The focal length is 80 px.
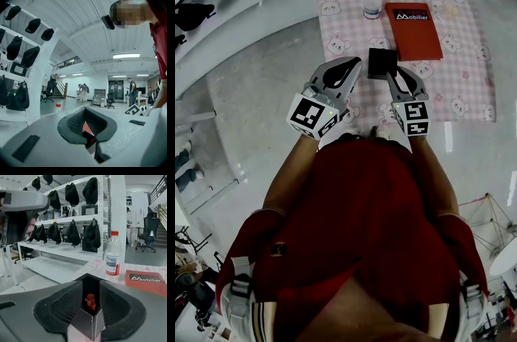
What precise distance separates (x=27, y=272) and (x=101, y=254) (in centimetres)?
178.6

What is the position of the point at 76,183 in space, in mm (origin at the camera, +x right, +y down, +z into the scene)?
(-94, -792, 607)

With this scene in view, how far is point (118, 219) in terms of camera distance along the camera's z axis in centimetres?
91.3

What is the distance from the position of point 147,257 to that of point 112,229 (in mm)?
1367

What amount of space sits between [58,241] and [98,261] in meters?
0.60

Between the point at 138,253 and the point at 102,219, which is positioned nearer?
the point at 102,219

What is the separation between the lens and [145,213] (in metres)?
2.08

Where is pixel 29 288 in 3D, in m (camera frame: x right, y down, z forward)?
(-0.919, 0.543, 1.216)

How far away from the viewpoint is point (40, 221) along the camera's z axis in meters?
1.00

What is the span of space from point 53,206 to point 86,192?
0.47 m

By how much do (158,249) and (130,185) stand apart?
5355 mm

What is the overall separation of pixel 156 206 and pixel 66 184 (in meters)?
5.51

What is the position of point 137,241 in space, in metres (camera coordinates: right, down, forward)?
(2.319, -0.647, 2.887)

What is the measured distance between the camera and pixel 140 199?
2038 mm

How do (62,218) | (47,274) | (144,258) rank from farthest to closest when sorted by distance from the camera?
(144,258) → (47,274) → (62,218)

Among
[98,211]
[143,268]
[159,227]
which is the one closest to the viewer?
[143,268]

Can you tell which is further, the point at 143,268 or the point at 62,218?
the point at 62,218

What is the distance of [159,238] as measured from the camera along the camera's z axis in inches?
88.79

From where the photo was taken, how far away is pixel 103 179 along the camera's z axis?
51.2cm

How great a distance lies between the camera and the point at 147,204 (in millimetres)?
1908

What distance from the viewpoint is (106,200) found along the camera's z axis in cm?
97.0

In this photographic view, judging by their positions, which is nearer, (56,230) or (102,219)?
(102,219)

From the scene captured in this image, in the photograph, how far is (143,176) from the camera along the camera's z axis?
2.42 meters
